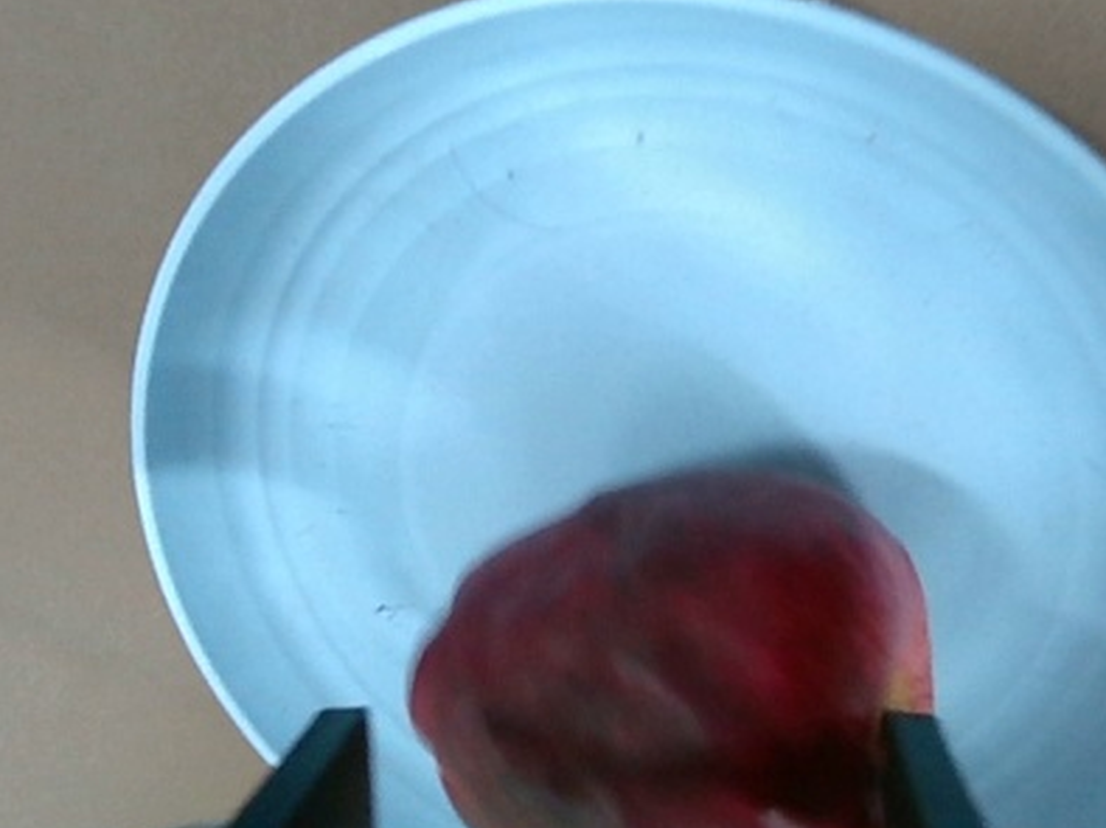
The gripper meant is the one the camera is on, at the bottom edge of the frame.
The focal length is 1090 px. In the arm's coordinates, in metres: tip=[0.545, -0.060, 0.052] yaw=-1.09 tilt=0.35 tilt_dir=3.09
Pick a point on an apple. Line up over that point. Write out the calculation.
Apple: at (672, 708)
Spot straight below the gripper: (625, 793)
Error right in the image ~ 0.009 m
Error up in the image ~ 0.022 m
Image right, in the arm's axes = (cos(yaw), sin(yaw)) = (cos(-1.09), sin(-1.09)) = (0.462, -0.887)
Image up, in the arm's axes = (-sin(yaw), cos(yaw)) = (0.887, 0.462)
Move = error right * image right + error up * image up = 0.009 * (0.462, -0.887) + 0.022 * (0.887, 0.462) = (0.024, 0.002) m
New position = tip + move = (0.545, -0.060) + (0.024, 0.002) = (0.569, -0.058) m
Distance to move = sqrt(0.024**2 + 0.002**2) = 0.024 m
Lined up to begin with (within 0.02 m)? 0.024 >= 0.02, so no
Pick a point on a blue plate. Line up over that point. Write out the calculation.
Blue plate: at (627, 262)
Spot straight below the gripper: (625, 793)
Error right in the image ~ -0.010 m
Error up in the image ~ 0.066 m
Image right, in the arm's axes = (cos(yaw), sin(yaw)) = (cos(-1.09), sin(-1.09)) = (0.462, -0.887)
Image up, in the arm's axes = (-sin(yaw), cos(yaw)) = (0.887, 0.462)
Move = error right * image right + error up * image up = -0.010 * (0.462, -0.887) + 0.066 * (0.887, 0.462) = (0.054, 0.039) m
New position = tip + move = (0.545, -0.060) + (0.054, 0.039) = (0.599, -0.021) m
Distance to move = sqrt(0.054**2 + 0.039**2) = 0.067 m
Lined up to begin with (within 0.02 m)? 0.067 >= 0.02, so no
